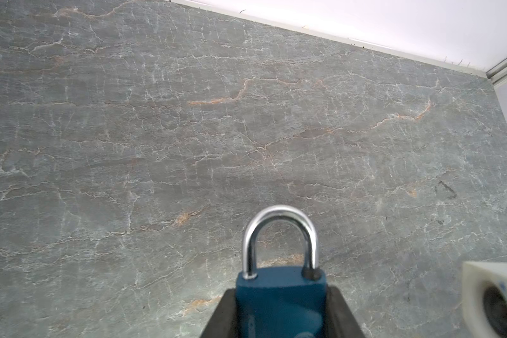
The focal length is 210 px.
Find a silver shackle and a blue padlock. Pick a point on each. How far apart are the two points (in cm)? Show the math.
Silver shackle: at (276, 212), depth ≈ 8.6 cm
Blue padlock: at (280, 295), depth ≈ 8.3 cm
Gap across the image ≈ 2.9 cm
Depth gap = 8.6 − 8.3 = 0.3 cm
Distance = √(gap across the image² + depth gap²) = √(2.9² + 0.3²) = 2.9 cm
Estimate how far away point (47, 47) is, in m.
0.31
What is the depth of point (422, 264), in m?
0.34
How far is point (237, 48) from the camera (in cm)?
38.9
